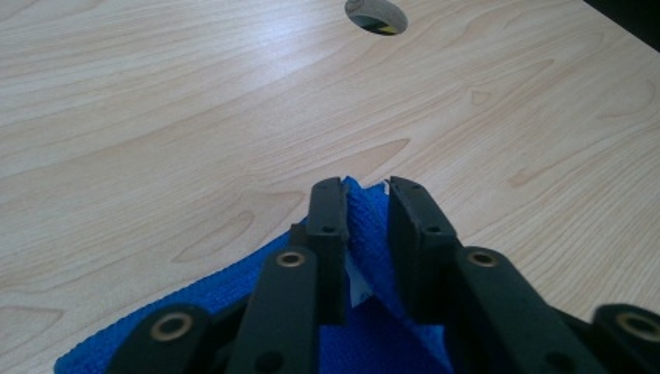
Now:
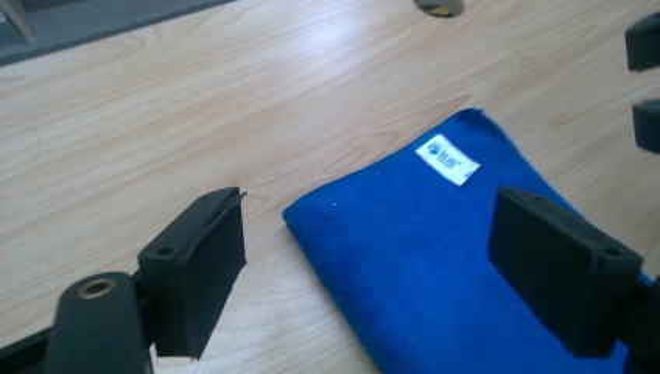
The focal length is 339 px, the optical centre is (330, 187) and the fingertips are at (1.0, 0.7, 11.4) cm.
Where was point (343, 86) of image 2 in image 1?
[233, 117]
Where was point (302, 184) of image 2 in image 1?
[134, 285]
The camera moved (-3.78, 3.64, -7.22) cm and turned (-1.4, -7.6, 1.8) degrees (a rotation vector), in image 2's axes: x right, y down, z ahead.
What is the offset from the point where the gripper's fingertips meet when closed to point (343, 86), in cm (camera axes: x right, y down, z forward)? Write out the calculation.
Same point in image 1: (233, 117)
Lens distortion: small
With the camera's turn undone = (233, 117) rotated by (1.4, 7.6, -1.8) degrees = (278, 113)
Disparity in x = 278 − 343 = -65 px
Pixels from centre = 278 − 330 = -52 px
Depth = (focal length × move right − pixels from centre × move ahead) / disparity = (339 × (-3.78) − (-52) × (-7.22)) / (-65) = (-1281.42 − 375.44) / (-65) = -1656.86 / (-65) = 25.5 cm
Right of the camera = (x − centre x) × depth / focal length = (343 − 330) × 25.5 / 339 = 1.0 cm
Down from the camera = (y − centre y) × depth / focal length = (86 − 187) × 25.5 / 339 = -7.6 cm
Offset = (right, down, depth) − fingertips = (1.0, -7.6, 25.5) − (1.0, 0.7, 11.4) = (0.0, -8.3, 14.1) cm
Between the fingers? no
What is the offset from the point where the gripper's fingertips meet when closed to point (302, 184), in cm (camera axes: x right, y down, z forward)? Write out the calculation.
Same point in image 1: (134, 285)
Lens distortion: small
With the camera's turn undone = (134, 285) rotated by (1.4, 7.6, -1.8) degrees = (194, 275)
Disparity in x = 194 − 302 = -108 px
Pixels from centre = 194 − 330 = -136 px
Depth = (focal length × move right − pixels from centre × move ahead) / disparity = (339 × (-3.78) − (-136) × (-7.22)) / (-108) = (-1281.42 − 981.92) / (-108) = -2263.34 / (-108) = 21.0 cm
Right of the camera = (x − centre x) × depth / focal length = (302 − 330) × 21.0 / 339 = -1.7 cm
Down from the camera = (y − centre y) × depth / focal length = (184 − 187) × 21.0 / 339 = -0.2 cm
Offset = (right, down, depth) − fingertips = (-1.7, -0.2, 21.0) − (1.0, 0.7, 11.4) = (-2.7, -0.9, 9.6) cm
Between the fingers? no
